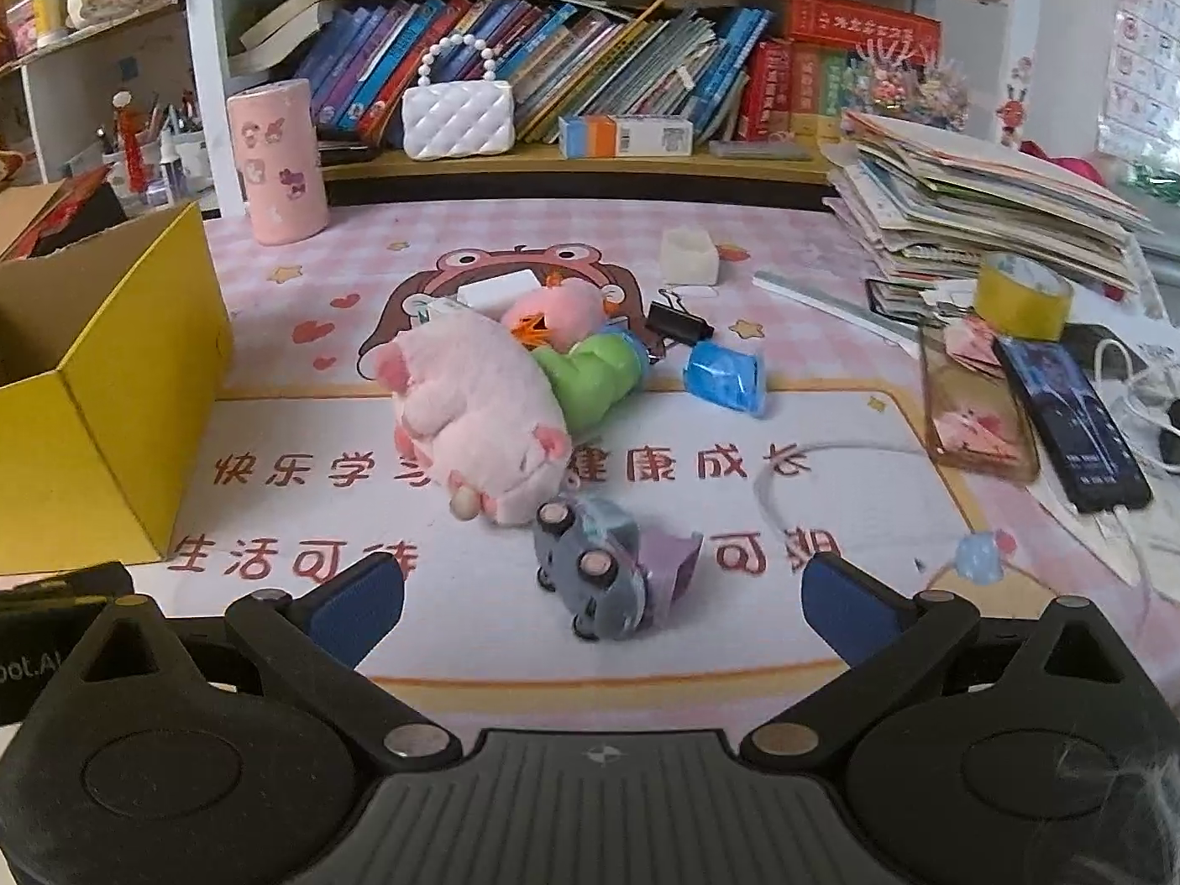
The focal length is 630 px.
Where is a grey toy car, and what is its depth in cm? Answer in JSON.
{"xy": [620, 573], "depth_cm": 23.3}
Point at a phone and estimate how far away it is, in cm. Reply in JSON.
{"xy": [1100, 474], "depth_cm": 30.2}
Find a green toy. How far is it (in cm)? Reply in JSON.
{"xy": [605, 364], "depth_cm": 34.8}
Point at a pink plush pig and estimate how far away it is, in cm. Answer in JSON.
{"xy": [479, 417], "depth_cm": 28.0}
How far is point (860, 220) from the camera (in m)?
0.577
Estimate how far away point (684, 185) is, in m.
0.703
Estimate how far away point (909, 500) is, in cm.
32.0
